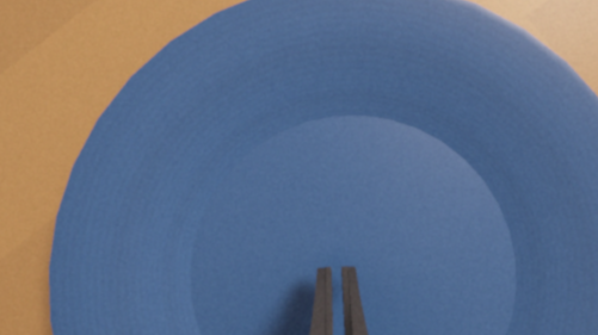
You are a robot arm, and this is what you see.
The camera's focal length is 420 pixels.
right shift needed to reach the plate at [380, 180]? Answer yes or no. Yes.
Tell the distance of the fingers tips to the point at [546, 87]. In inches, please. 4.1
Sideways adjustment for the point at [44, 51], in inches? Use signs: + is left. +4.7
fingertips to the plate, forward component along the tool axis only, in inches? 1.1
